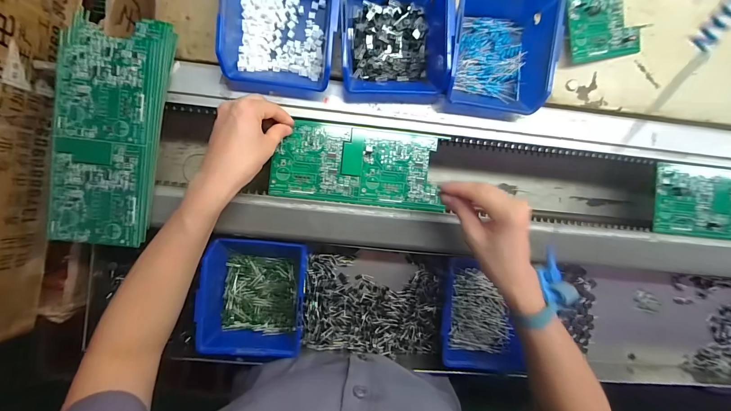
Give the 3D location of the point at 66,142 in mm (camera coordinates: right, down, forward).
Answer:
(-312, -66, 344)

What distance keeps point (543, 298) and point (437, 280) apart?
0.498 ft

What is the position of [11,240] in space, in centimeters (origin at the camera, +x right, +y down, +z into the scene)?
(-40.0, 4.0, 37.2)

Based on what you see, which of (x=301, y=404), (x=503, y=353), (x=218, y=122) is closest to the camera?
(x=301, y=404)

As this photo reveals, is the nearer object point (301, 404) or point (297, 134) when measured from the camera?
point (301, 404)

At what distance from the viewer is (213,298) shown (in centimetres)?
40.5

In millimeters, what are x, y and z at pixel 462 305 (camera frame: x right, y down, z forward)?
(129, 133, 439)

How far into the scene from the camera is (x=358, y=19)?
39.1 cm

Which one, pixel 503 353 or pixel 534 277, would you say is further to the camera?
pixel 503 353

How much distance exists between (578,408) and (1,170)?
653mm

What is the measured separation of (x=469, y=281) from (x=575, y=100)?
279 millimetres

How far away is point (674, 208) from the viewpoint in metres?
0.440

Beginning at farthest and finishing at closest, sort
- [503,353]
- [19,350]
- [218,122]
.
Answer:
1. [19,350]
2. [503,353]
3. [218,122]

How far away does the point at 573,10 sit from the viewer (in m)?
0.405

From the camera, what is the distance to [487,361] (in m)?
0.432

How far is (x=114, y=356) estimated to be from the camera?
308 millimetres

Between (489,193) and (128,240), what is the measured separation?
14.92 inches

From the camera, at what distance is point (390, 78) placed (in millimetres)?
402

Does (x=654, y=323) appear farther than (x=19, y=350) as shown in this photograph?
No

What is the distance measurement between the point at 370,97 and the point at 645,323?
0.582 m

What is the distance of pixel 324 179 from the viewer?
406 mm

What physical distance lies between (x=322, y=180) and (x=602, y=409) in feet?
1.286

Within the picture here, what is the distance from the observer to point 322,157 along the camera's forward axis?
1.331ft
